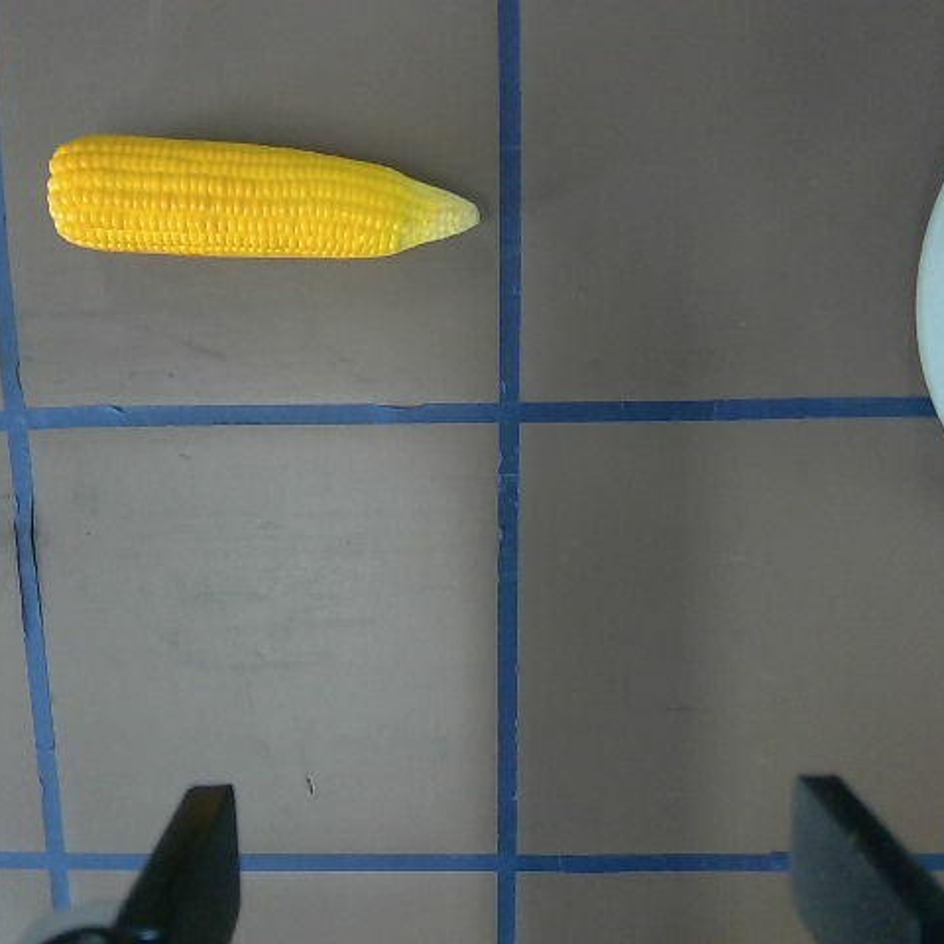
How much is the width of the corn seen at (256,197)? Maybe 4.6 cm.
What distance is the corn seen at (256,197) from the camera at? That's 37.6 cm.
